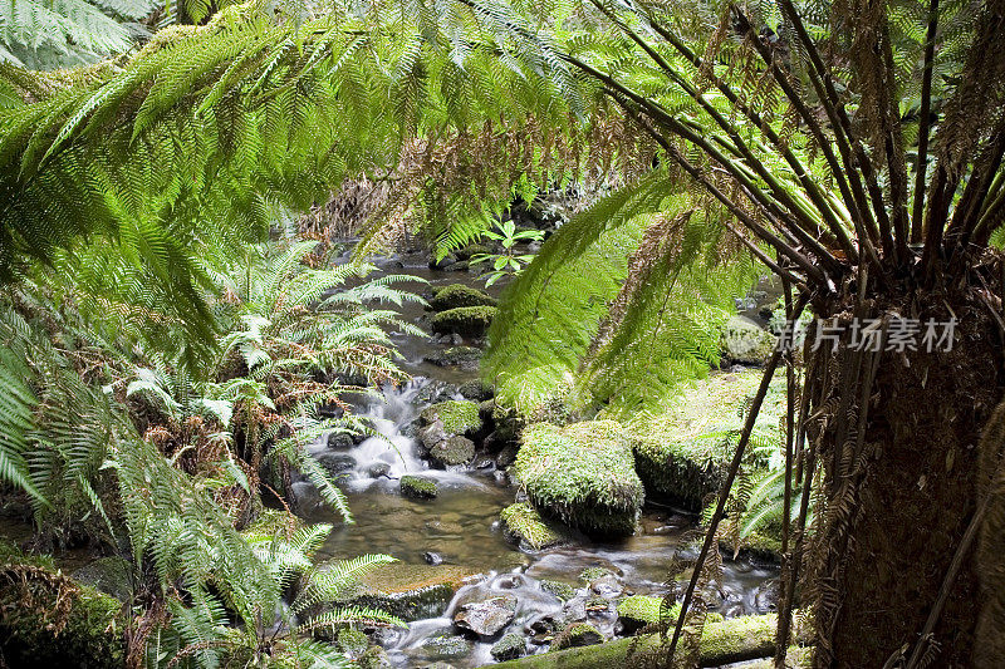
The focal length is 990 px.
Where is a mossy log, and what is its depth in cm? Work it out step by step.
Location: (711, 647)
Endpoints: (493, 667), (774, 634)
Apparent span = sqrt((774 - 493)**2 + (667 - 634)**2) = 283 px
Physical span ~ 101.0 cm
Distance = focal length * physical span / apparent span = 990 * 101.0 / 283 = 353.3 cm
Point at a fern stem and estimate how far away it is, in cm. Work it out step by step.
Location: (730, 481)
Endpoints: (667, 657), (803, 293)
Apparent span = sqrt((803 - 667)**2 + (657 - 293)**2) = 389 px
Physical span ~ 106.7 cm
Distance = focal length * physical span / apparent span = 990 * 106.7 / 389 = 271.6 cm
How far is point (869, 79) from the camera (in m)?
2.330
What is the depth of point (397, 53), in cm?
251.0
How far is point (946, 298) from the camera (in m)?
2.362
